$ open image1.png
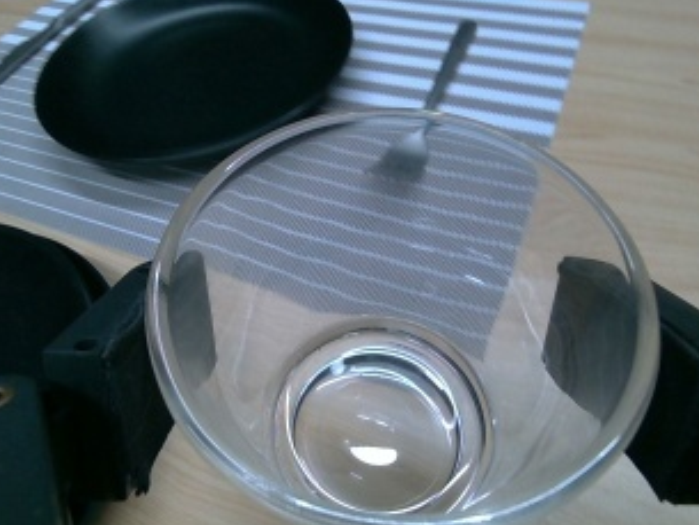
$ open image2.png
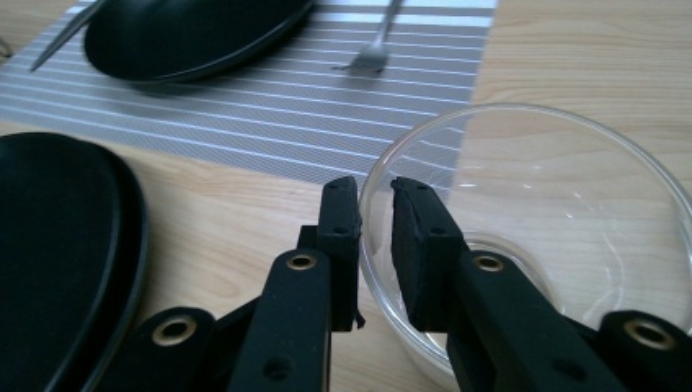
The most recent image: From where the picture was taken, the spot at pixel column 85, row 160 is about 0.200 metres away.
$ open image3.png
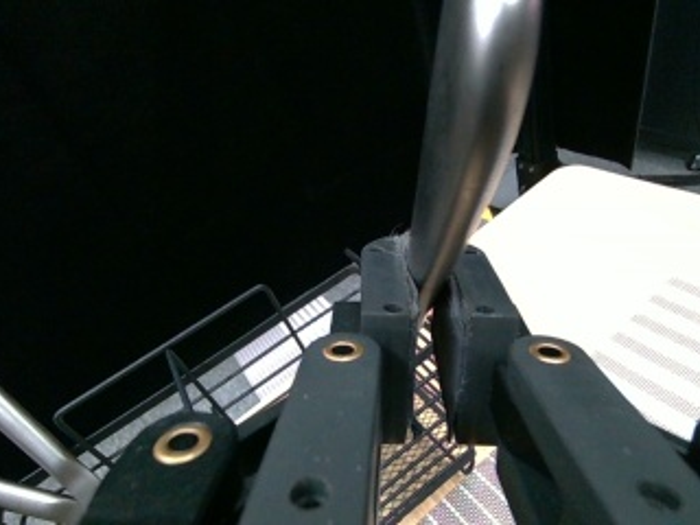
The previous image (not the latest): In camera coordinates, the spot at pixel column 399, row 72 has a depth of 0.238 metres.
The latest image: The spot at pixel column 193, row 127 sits 0.922 metres from the camera.
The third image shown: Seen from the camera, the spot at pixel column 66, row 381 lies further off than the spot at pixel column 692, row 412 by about 0.712 metres.
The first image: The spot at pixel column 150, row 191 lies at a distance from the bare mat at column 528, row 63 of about 0.254 metres.
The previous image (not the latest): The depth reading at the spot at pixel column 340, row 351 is 0.153 metres.
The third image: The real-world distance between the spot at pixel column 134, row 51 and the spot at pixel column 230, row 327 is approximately 0.588 metres.
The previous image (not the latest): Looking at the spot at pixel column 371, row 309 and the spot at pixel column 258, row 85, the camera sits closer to the spot at pixel column 371, row 309.
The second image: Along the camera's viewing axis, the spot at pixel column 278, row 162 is 0.216 metres out.
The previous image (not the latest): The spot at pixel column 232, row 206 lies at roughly 0.206 metres from the camera.
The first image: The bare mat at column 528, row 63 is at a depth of 0.329 metres.
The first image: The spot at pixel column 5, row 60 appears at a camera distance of 0.393 metres.
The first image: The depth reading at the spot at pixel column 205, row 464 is 0.198 metres.
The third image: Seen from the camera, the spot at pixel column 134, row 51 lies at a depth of 0.818 metres.
